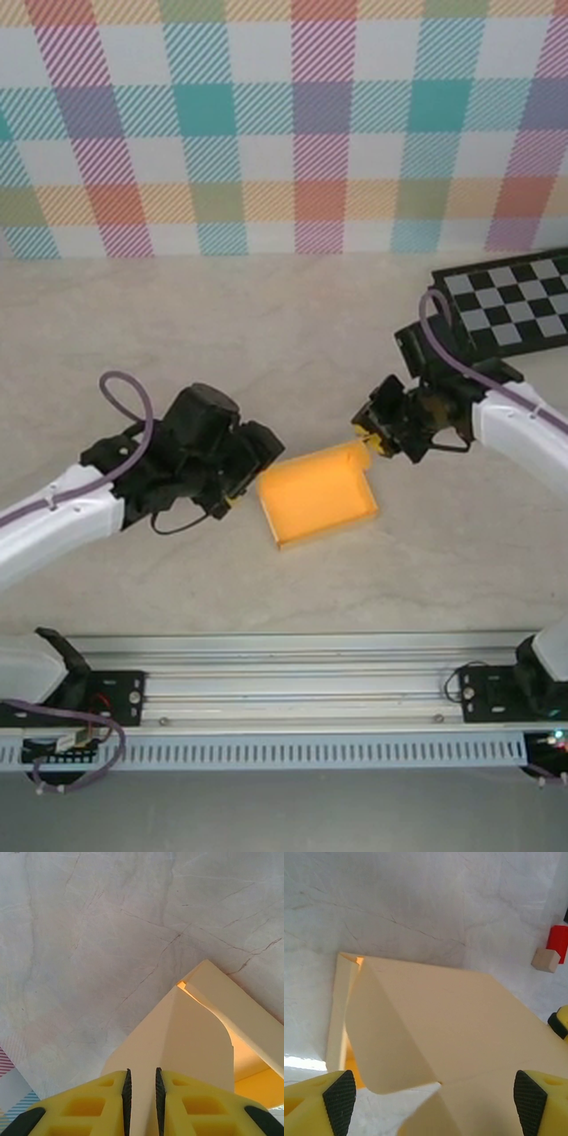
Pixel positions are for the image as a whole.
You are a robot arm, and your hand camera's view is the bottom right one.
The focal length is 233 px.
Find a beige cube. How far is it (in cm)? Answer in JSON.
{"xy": [545, 960], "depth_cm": 37.2}
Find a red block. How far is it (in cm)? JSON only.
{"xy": [558, 942], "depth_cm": 38.9}
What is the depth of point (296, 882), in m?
0.157
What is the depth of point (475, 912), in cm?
27.3
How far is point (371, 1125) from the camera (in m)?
0.258
